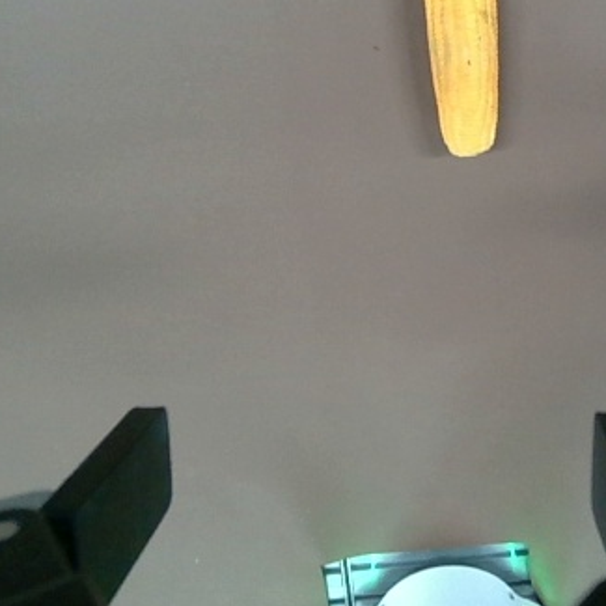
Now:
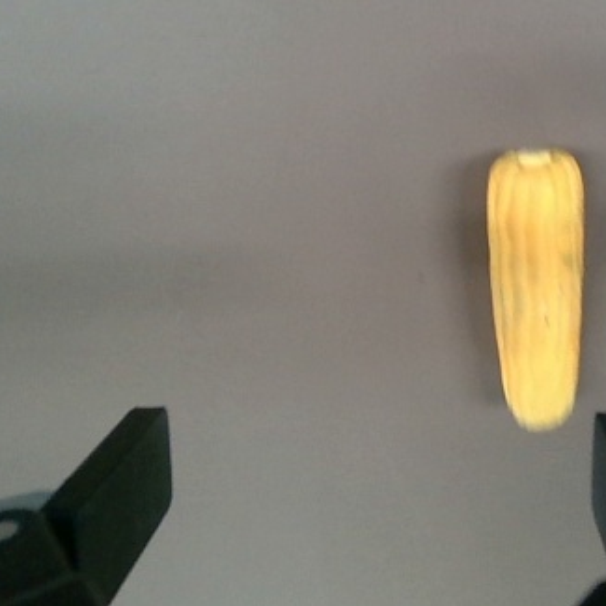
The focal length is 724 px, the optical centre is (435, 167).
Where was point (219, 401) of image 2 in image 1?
[220, 151]
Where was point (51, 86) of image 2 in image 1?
out of view
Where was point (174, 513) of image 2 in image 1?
[186, 247]
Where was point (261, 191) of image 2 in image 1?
out of view
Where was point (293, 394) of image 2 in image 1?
[278, 145]
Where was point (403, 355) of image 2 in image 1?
[363, 112]
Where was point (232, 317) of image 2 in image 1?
[230, 80]
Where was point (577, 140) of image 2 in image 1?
out of view
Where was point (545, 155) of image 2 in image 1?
out of view
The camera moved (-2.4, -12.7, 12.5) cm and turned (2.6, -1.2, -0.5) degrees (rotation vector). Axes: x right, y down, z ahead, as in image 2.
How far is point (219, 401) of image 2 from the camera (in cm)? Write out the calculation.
Match in image 1: (220, 151)
Lens distortion: small
Without the rotation = (220, 151) rotated by (-2.6, 1.2, 0.5) degrees = (236, 182)
Shift in y = 182 - 401 = -219 px
Pixels from centre = 182 - 167 = 15 px
Depth = (focal length * move down - pixels from centre * move ahead) / shift = (724 * (-12.7) - 15 * 12.5) / (-219) = (-9194.8 - 187.5) / (-219) = -9382.3 / (-219) = 42.8 cm
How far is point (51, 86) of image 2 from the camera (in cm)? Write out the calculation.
Match in image 1: out of view, so can't triangulate
Estimated depth ≈ 37.5 cm
